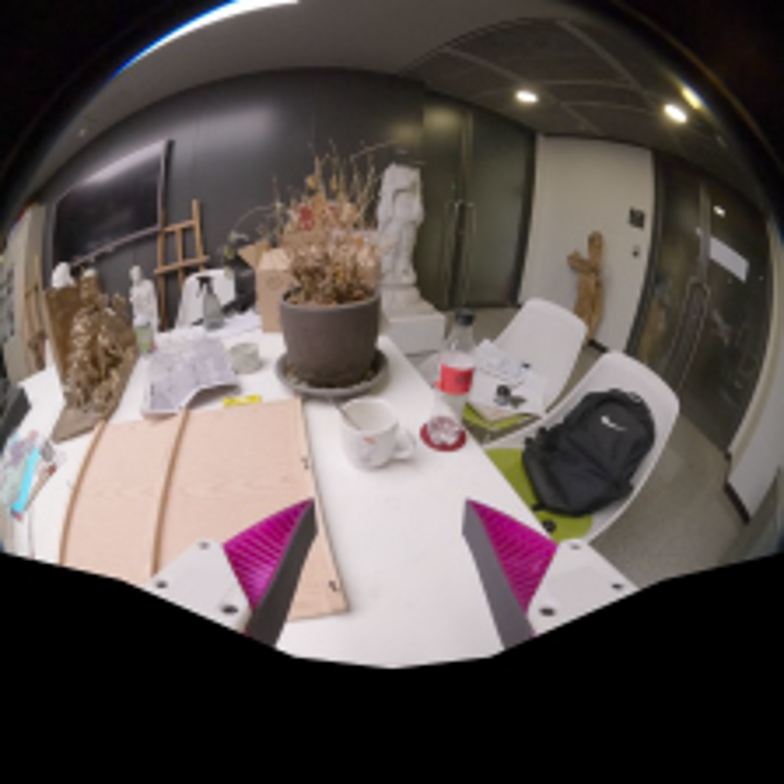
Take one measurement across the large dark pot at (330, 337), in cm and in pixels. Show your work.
True size ≈ 19.1 cm
Edge pixels: (283, 337), (374, 340)
Apparent size = sqrt((374 - 283)^2 + (340 - 337)^2) = 91 px
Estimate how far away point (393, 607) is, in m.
0.30
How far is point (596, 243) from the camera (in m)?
2.35
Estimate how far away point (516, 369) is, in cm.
131.7
